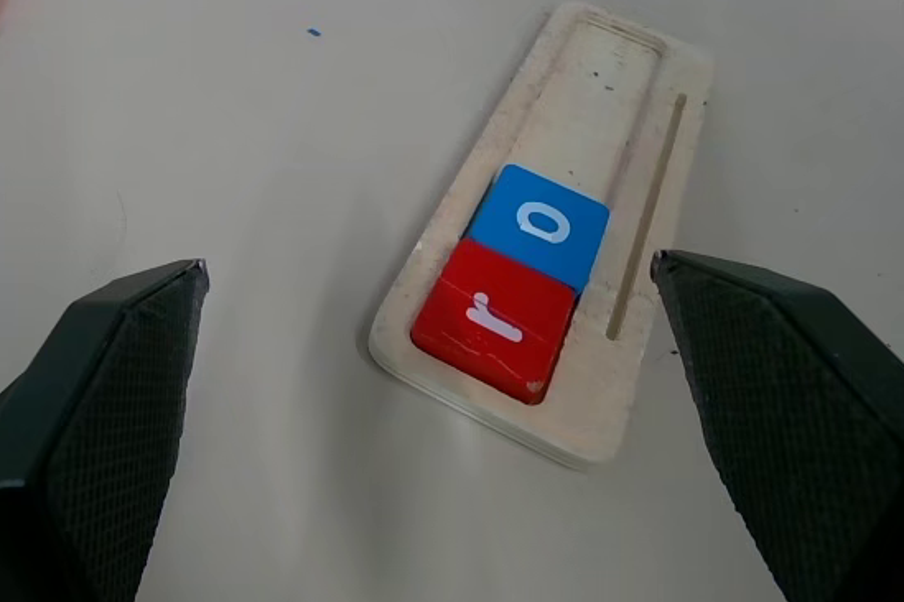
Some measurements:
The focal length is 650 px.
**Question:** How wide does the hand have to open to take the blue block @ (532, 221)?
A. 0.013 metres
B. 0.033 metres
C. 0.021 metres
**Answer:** B

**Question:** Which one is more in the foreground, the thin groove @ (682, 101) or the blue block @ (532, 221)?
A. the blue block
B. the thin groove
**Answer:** A

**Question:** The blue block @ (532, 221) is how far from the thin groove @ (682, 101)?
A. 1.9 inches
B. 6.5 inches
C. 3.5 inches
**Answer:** C

